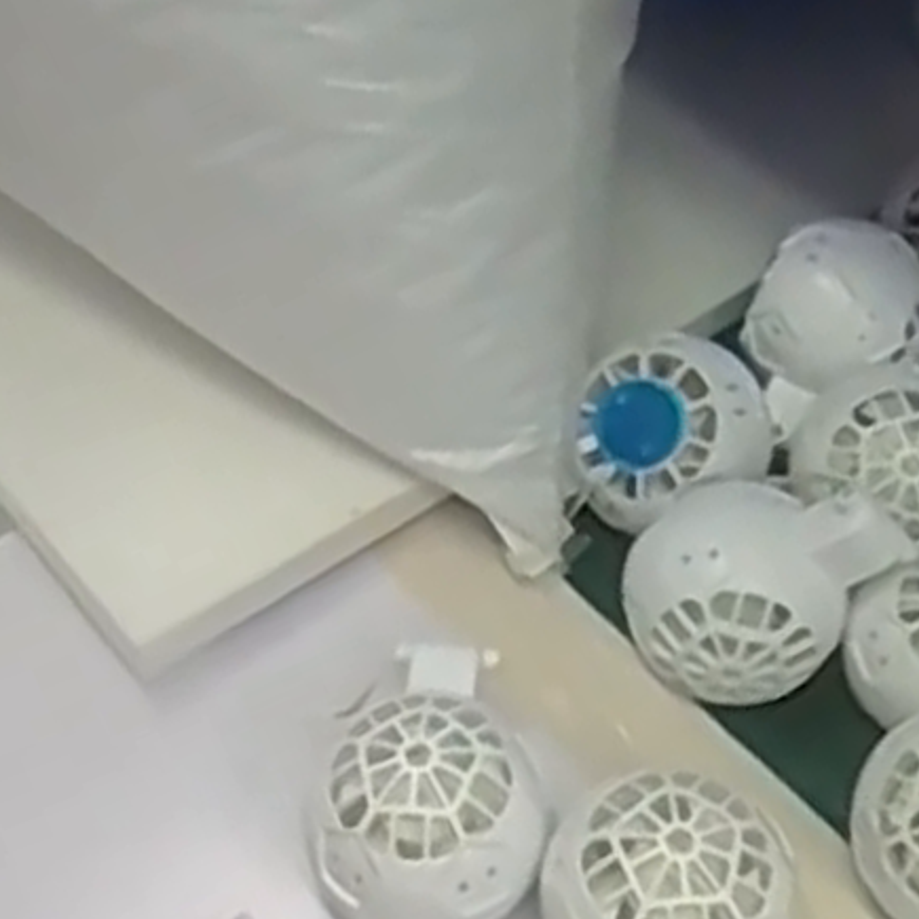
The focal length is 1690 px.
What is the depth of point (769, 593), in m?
0.462
